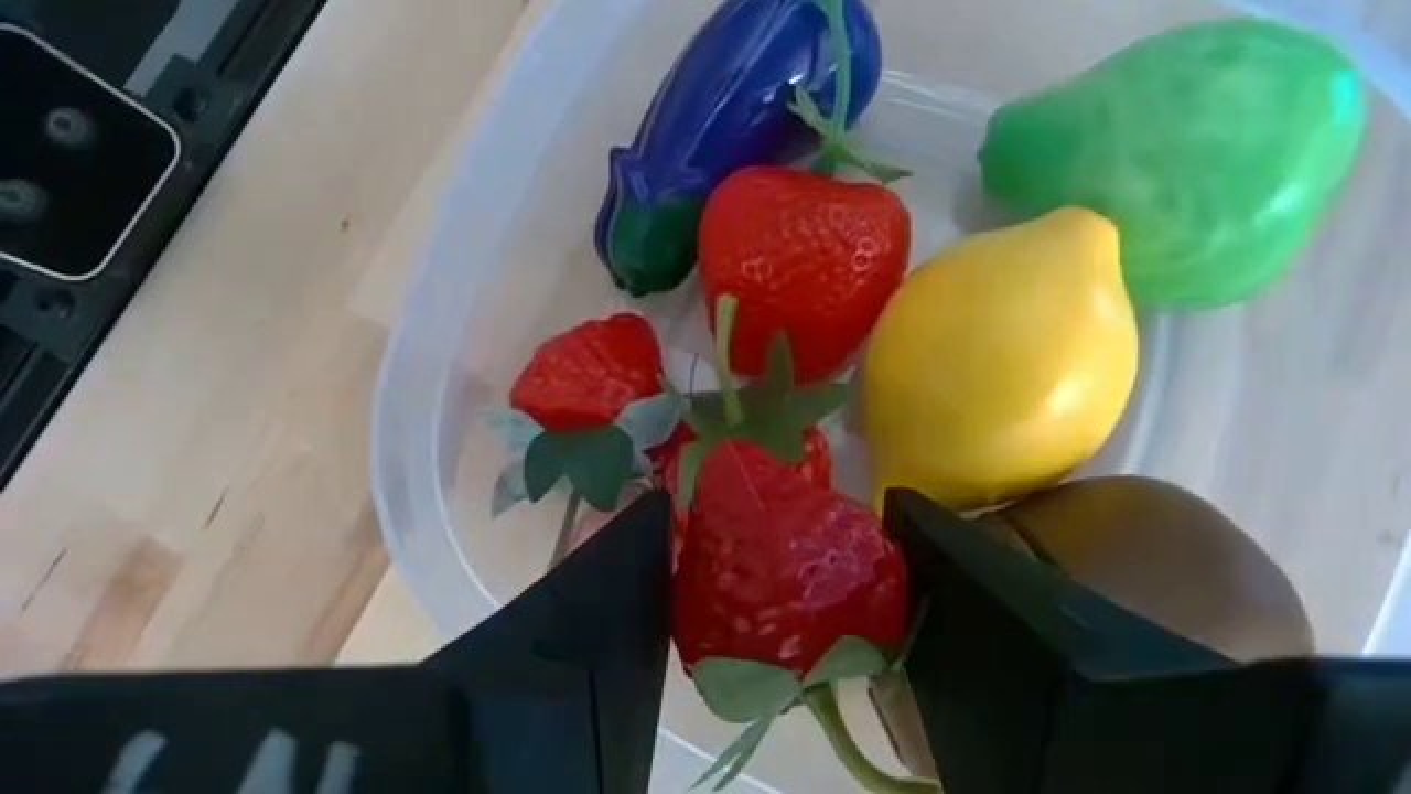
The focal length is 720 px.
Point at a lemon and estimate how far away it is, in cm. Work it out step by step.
Position in the image: (1004, 356)
Edge pixels: (854, 399), (1137, 333)
Apparent span = sqrt((1137 - 854)**2 + (399 - 333)**2) = 291 px
Real span ~ 4.6 cm
Distance from the camera = focal length * real span / apparent span = 720 * 4.6 / 291 = 11.4 cm
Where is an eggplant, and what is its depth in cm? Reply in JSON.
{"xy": [739, 120], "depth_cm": 13.3}
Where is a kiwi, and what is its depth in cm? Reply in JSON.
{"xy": [1147, 583], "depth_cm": 9.7}
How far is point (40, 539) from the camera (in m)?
0.16
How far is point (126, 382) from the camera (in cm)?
16.7
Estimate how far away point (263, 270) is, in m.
0.17
